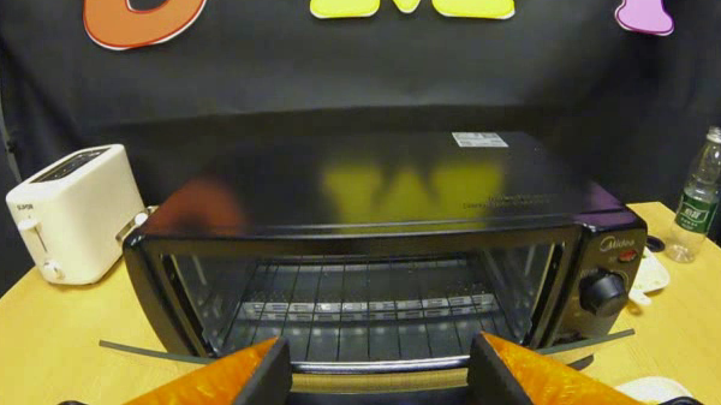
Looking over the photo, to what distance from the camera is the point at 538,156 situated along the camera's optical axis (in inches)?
11.23

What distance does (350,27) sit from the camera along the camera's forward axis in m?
0.51

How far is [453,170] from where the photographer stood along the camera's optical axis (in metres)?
0.26

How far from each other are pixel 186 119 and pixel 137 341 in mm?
389

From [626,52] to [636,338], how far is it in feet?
1.78

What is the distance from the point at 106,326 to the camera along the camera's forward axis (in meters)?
0.34

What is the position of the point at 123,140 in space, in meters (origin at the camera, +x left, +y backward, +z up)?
(0.411, -0.564, 0.118)

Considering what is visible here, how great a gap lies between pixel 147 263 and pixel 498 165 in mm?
251

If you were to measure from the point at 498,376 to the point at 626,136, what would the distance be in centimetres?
67.4

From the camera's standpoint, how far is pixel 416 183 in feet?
0.81

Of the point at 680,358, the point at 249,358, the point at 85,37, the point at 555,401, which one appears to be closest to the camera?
the point at 555,401

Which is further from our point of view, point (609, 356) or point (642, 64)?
point (642, 64)

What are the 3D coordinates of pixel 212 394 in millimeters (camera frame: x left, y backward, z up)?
(48, -102, -70)

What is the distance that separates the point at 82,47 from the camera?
0.50m

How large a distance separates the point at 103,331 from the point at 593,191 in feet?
1.60

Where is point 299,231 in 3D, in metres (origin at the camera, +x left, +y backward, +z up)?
(0.031, -0.196, -0.017)

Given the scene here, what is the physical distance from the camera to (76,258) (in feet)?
1.26

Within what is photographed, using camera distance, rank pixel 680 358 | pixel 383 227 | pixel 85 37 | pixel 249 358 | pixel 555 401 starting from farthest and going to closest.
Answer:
1. pixel 85 37
2. pixel 680 358
3. pixel 383 227
4. pixel 249 358
5. pixel 555 401

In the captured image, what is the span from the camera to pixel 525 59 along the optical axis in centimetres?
52.6

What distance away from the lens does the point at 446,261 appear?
39.2cm

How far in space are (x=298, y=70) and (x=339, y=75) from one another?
62 mm

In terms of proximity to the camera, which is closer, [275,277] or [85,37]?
[275,277]

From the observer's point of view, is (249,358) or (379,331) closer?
(249,358)
